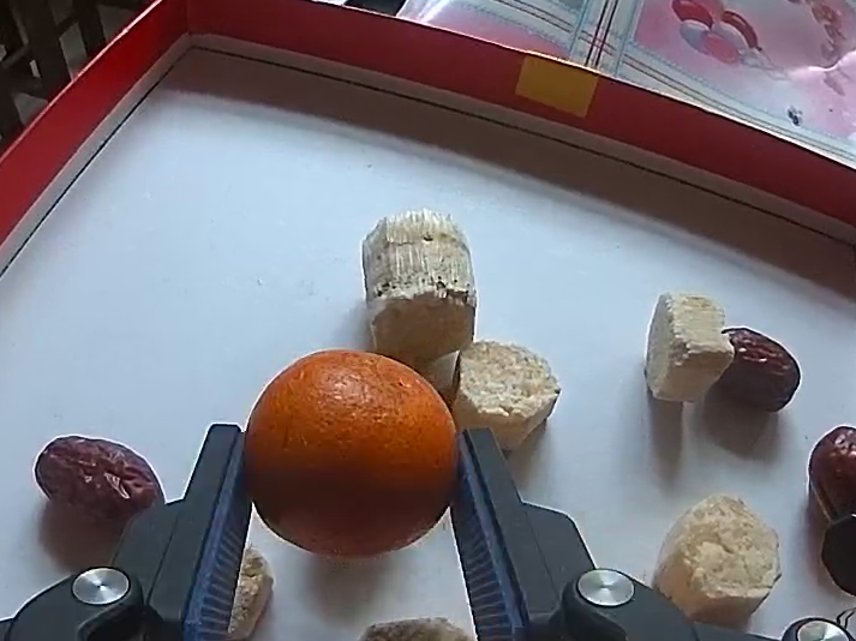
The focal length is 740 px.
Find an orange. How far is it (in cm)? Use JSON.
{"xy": [346, 442], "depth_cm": 10.5}
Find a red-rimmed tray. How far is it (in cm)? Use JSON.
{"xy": [160, 241], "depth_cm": 20.6}
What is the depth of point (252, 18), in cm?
24.8
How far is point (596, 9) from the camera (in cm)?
27.8
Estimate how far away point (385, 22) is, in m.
0.232
